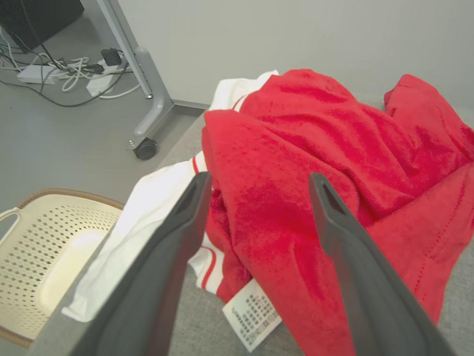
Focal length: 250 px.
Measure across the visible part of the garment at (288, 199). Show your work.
Actual span ≈ 21.1 cm
Edges: (264, 338), (311, 70)
Span in pixels = sqrt((311 - 264)^2 + (338 - 70)^2) = 272 px
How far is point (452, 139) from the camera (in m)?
0.180
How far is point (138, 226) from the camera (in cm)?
18.2
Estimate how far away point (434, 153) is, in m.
0.175
